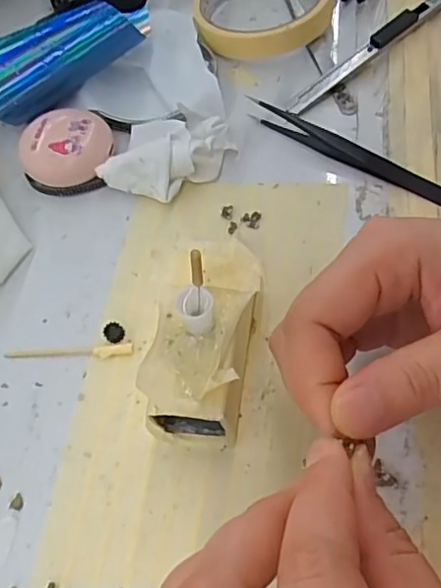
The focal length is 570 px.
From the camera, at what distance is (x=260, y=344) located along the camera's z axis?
0.853 feet

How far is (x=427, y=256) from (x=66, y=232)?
0.199m

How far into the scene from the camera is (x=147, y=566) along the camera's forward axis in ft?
0.727

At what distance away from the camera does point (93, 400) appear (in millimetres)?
261

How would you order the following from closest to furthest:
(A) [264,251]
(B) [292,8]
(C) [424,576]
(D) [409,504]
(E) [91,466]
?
(C) [424,576] < (D) [409,504] < (E) [91,466] < (A) [264,251] < (B) [292,8]

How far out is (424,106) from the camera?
312mm

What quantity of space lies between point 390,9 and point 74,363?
302mm

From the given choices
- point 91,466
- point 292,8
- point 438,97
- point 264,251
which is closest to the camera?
point 91,466

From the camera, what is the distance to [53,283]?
29.4 centimetres

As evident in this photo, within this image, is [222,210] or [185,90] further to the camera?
[185,90]

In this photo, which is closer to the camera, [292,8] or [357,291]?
[357,291]

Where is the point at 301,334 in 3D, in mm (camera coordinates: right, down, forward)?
(25, 12, 174)

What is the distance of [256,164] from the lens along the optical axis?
1.035 feet

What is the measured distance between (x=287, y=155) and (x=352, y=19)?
0.126 m

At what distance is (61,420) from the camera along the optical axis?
0.848ft

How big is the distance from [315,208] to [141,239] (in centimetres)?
9.1

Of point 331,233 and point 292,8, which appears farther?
point 292,8

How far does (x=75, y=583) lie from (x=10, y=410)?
0.262 feet

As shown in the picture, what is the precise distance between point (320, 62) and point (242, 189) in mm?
104

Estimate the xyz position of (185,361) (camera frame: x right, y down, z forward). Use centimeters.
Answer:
(-1.3, 2.6, 22.6)

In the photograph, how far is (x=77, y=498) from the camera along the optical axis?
0.239 m

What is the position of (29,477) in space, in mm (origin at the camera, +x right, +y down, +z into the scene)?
(-78, 75, 247)

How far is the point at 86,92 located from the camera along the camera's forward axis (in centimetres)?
35.0
